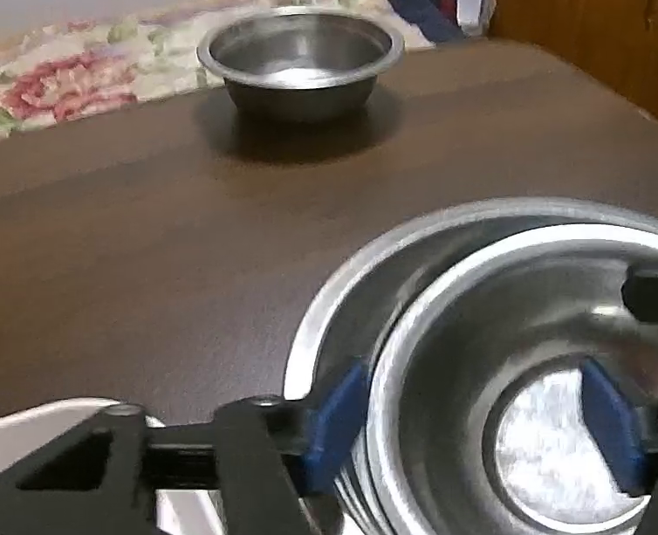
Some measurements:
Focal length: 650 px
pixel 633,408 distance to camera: 9.8 cm
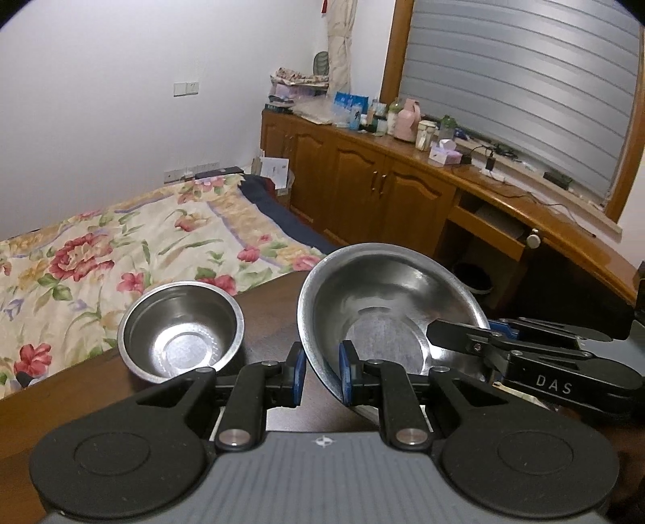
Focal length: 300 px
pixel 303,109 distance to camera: 167.8 cm
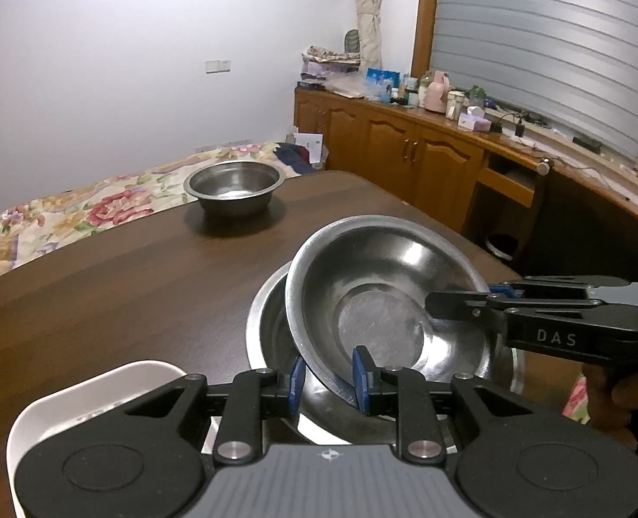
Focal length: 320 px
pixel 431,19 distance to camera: 150.1 cm
